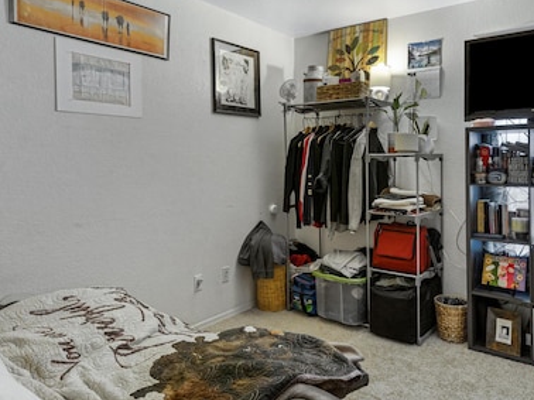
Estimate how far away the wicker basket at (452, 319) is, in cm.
287.7
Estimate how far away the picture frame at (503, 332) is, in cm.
268.9
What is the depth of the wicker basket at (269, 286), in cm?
344.1
